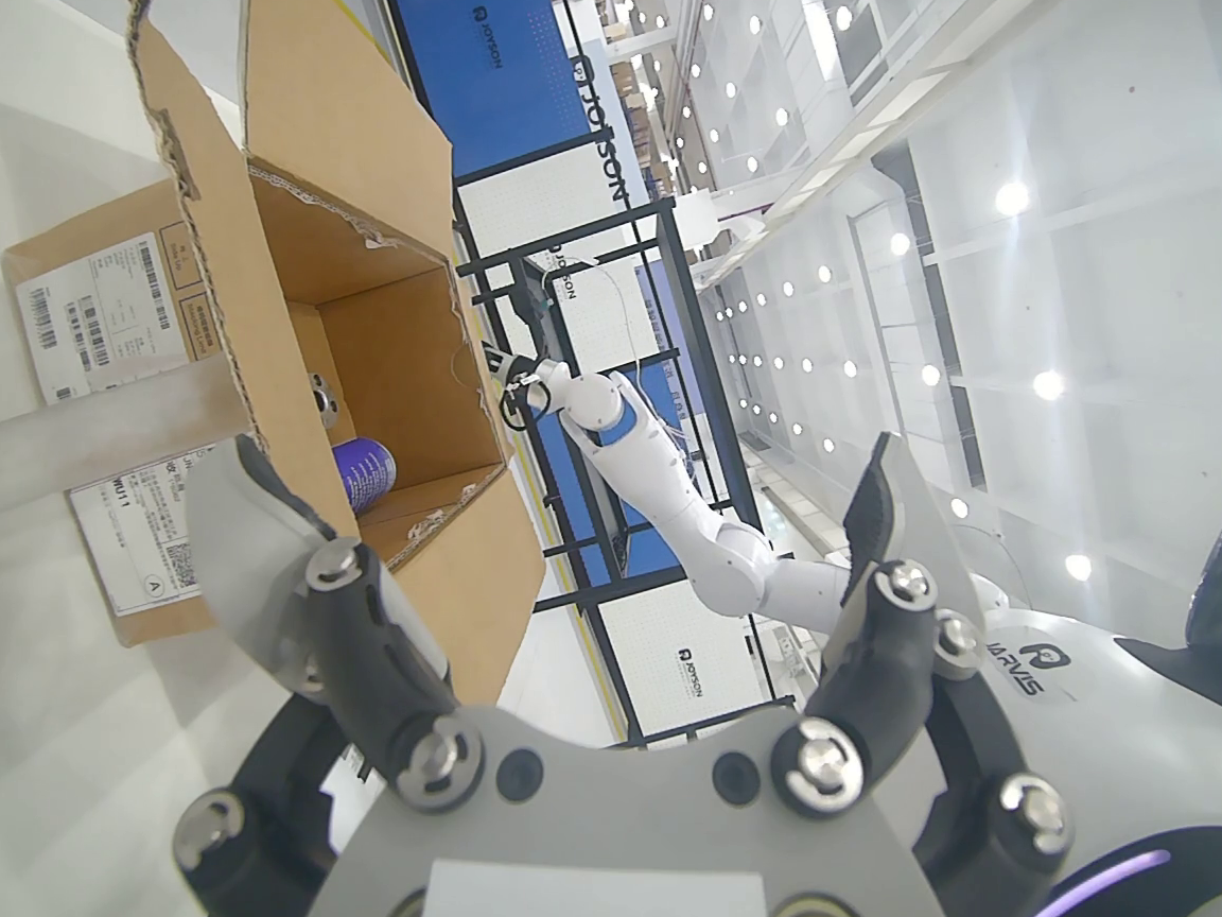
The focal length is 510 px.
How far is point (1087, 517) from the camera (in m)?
3.195
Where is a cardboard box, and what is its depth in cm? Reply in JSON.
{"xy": [304, 255], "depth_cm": 40.1}
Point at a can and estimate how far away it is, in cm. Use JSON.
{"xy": [366, 465], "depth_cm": 44.4}
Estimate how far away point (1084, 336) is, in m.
2.872
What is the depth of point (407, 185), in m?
0.424
